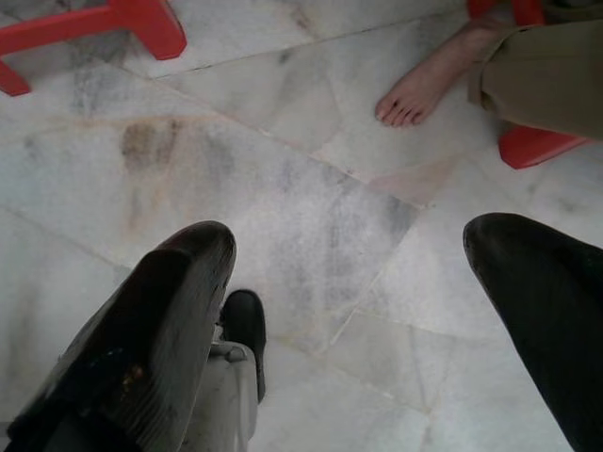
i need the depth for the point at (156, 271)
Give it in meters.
0.071
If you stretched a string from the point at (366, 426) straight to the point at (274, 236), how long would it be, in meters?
0.367
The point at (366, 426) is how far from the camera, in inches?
25.9
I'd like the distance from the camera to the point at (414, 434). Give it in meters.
0.661
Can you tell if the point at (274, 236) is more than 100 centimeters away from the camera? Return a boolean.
false
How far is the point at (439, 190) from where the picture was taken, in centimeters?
69.0
